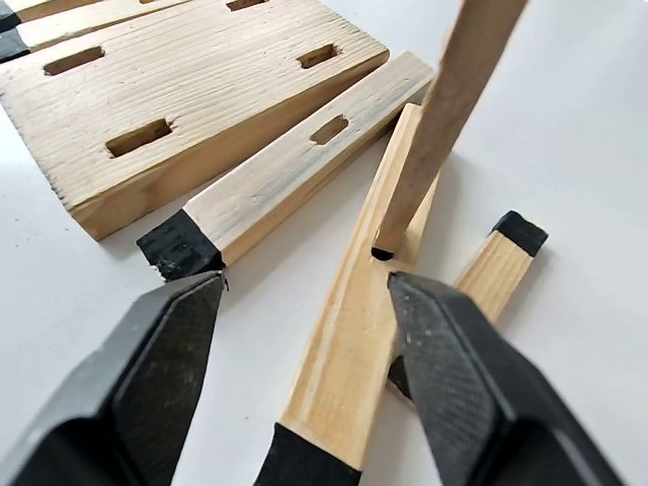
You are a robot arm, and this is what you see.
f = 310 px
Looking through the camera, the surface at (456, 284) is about 6 inches away.
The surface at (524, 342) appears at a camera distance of 6 inches.
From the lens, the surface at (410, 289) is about 3 inches away.
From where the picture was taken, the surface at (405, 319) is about 3 inches away.
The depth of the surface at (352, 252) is 6 inches.
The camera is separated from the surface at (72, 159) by 6 inches.
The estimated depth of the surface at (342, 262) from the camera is 6 inches.
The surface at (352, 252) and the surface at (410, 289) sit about 3 inches from each other.
